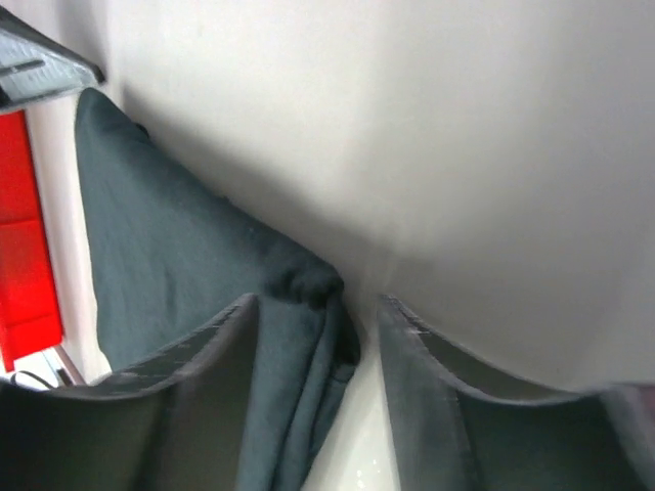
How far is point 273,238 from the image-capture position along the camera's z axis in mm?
165

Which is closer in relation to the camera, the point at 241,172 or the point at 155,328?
the point at 241,172

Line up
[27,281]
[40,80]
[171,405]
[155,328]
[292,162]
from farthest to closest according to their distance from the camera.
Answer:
[27,281]
[40,80]
[155,328]
[292,162]
[171,405]

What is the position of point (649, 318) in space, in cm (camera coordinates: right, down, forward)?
(7.7, 1.7, 9.5)

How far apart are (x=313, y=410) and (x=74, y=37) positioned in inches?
14.00

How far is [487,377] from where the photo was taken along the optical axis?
0.078m

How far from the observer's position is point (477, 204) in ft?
0.390

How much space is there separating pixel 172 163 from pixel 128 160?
0.028m

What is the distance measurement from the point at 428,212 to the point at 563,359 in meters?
0.058

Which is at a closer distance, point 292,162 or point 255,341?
point 255,341

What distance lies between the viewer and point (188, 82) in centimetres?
21.8

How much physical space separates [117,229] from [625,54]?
26.6cm

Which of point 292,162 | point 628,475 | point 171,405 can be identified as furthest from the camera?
point 292,162

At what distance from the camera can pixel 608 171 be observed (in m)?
0.095

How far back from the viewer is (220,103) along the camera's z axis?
7.90 inches

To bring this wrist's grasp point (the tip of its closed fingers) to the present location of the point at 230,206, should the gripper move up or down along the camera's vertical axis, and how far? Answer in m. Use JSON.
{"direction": "up", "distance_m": 0.040}

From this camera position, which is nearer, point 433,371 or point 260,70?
point 433,371

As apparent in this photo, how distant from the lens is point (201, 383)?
3.08 inches

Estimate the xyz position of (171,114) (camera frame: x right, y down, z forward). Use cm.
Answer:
(-9.3, -8.1, 23.8)

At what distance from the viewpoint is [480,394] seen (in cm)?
6.6

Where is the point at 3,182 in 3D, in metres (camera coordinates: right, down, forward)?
(-0.403, -0.083, 0.493)

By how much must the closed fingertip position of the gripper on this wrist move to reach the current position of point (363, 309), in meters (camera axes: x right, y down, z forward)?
(0.018, 0.004, 0.011)

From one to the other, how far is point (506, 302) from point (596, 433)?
8.7 centimetres

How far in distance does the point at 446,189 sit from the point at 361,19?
0.065 meters

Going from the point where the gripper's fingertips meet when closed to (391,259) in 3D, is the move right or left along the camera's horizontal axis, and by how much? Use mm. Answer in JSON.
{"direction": "right", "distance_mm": 27}

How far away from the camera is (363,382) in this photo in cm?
16.8

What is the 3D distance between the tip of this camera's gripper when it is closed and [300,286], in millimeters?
9
